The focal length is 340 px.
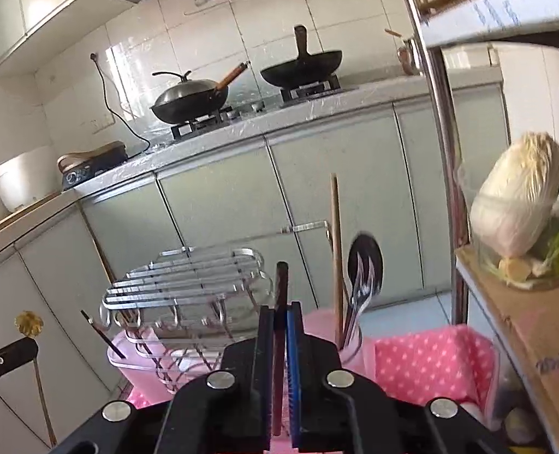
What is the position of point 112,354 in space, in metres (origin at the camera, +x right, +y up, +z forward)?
(-0.188, -0.143, 0.325)

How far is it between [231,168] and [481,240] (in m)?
0.777

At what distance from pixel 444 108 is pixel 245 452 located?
1.758 ft

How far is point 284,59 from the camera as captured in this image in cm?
137.7

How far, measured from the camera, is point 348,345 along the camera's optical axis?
0.799ft

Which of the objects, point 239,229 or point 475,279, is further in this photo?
point 239,229

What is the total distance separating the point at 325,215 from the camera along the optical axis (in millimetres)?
1062

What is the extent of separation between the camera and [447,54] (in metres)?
0.942

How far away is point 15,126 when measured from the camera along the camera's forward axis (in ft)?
4.397

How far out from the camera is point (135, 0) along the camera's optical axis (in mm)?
1261

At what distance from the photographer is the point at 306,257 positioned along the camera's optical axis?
113.3 cm

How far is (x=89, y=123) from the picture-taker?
1.581 m

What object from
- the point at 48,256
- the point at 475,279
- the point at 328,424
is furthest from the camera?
the point at 48,256

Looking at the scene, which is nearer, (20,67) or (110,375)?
(110,375)

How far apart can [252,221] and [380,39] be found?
1.001 meters

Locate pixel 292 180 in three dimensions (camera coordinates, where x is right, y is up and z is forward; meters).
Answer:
(0.041, 0.142, 1.026)

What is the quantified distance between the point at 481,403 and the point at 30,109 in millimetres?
2234

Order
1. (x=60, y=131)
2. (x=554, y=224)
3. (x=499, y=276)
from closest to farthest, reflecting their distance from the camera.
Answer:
(x=554, y=224)
(x=499, y=276)
(x=60, y=131)

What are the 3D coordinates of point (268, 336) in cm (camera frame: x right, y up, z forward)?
(-0.3, -3.3, 9.7)

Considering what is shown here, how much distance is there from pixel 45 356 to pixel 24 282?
242 millimetres

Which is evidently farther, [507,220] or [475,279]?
[475,279]

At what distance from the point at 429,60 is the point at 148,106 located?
4.741ft

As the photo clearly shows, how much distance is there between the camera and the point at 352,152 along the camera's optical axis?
0.969 meters
